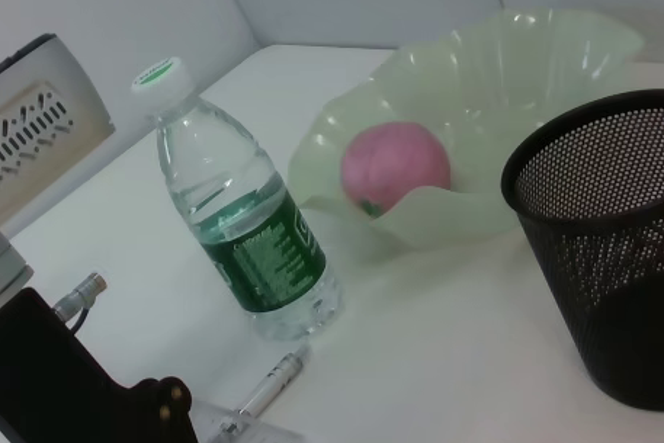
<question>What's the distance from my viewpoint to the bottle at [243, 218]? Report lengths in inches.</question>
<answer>19.0in</answer>
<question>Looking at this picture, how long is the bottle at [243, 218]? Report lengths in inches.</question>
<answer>7.2in</answer>
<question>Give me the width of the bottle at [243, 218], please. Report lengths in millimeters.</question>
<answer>60mm</answer>
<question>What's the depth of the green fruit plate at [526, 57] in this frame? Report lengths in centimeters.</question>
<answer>59.2cm</answer>
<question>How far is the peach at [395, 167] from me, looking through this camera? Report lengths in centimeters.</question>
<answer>53.0cm</answer>
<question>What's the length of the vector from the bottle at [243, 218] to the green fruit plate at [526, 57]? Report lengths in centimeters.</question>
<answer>24.5cm</answer>
